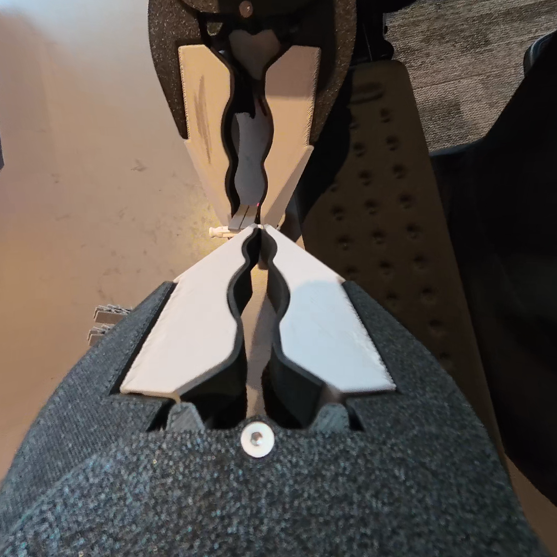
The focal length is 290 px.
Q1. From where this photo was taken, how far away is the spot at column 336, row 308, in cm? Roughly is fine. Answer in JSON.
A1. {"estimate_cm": 9}

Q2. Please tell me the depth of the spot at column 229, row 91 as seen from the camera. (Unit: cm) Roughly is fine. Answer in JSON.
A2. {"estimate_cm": 13}

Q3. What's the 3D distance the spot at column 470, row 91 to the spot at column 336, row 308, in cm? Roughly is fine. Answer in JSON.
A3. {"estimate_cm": 121}

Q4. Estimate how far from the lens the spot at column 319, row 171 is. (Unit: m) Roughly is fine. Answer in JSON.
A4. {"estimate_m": 0.20}

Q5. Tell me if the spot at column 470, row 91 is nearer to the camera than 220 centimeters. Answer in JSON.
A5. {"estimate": true}

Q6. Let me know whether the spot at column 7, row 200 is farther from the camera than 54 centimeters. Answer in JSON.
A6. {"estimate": false}

